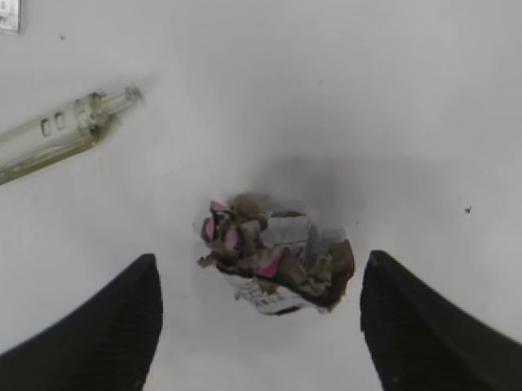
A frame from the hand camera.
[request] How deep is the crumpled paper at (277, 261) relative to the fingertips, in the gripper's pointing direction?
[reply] That'd be 6 mm.
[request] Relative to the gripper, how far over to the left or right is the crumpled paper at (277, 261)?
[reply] Something like 6 mm right.
